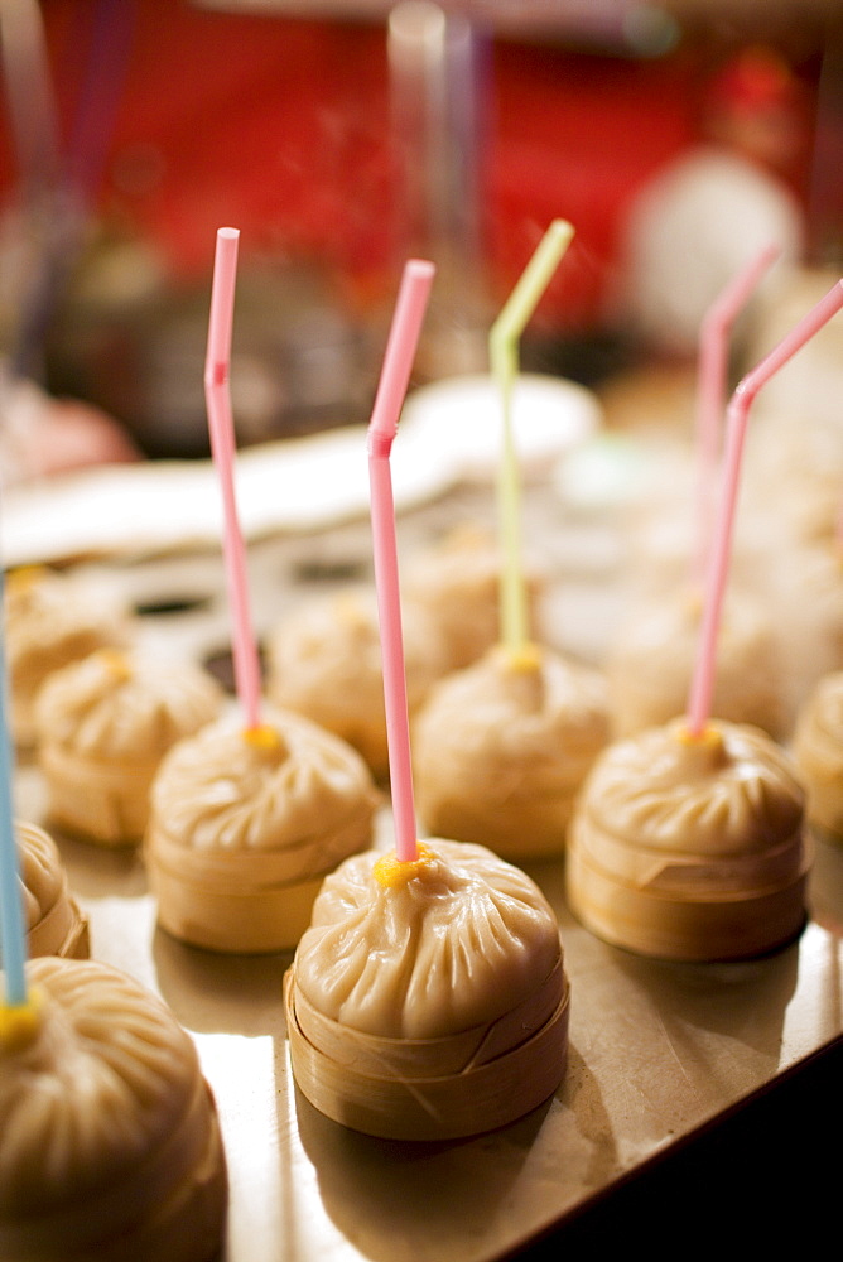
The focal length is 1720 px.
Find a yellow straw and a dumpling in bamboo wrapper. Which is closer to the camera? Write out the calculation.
Yellow straw: pixel (507, 379), depth ≈ 58.0 cm
Dumpling in bamboo wrapper: pixel (429, 995), depth ≈ 49.2 cm
Comparison: 49.2 < 58.0
Closer: dumpling in bamboo wrapper
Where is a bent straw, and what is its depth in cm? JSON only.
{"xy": [388, 542], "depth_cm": 46.8}
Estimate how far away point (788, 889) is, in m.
0.578
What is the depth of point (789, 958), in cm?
57.9
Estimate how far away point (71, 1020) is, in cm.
46.2
